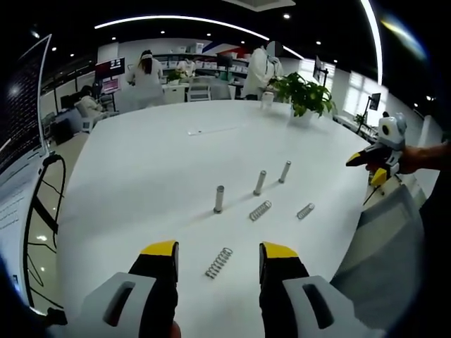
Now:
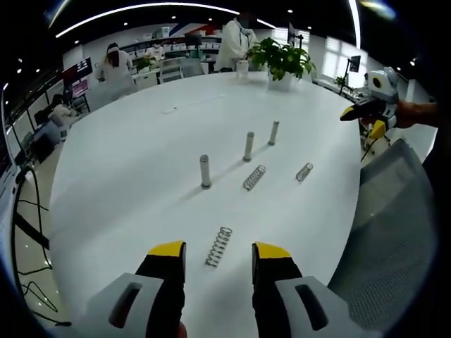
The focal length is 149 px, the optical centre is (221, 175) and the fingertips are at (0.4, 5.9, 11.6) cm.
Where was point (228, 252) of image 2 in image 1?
[226, 268]
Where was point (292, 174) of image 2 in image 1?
[294, 212]
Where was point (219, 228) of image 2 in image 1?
[222, 248]
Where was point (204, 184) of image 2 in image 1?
[216, 209]
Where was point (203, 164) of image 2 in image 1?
[219, 193]
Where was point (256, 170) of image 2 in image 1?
[262, 204]
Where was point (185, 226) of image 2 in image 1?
[191, 242]
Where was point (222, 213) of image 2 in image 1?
[226, 236]
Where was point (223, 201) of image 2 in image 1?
[230, 226]
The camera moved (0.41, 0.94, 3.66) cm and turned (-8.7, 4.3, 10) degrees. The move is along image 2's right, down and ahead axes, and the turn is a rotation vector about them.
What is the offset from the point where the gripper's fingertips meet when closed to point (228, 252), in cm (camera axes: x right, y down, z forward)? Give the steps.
Match in image 1: (226, 268)
Lens distortion: too large to triangulate
Depth by eye ≈ 16.3 cm
Right of the camera ≈ 0.8 cm
Down from the camera ≈ 9.3 cm
Offset = (right, down, depth) - fingertips = (0.8, 9.3, 16.3) - (0.4, 5.9, 11.6) = (0.4, 3.4, 4.7) cm
Would closing now pinch that exact spot? no
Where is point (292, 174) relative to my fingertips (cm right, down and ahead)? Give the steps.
Match in image 1: (294, 212)
Lens distortion: too large to triangulate
Depth by eye ≈ 25.3 cm
Right of the camera ≈ 12.9 cm
Down from the camera ≈ -0.1 cm
Offset = (right, down, depth) - fingertips = (12.9, -0.1, 25.3) - (0.4, 5.9, 11.6) = (12.5, -6.0, 13.7) cm
Would closing now pinch that exact spot? no
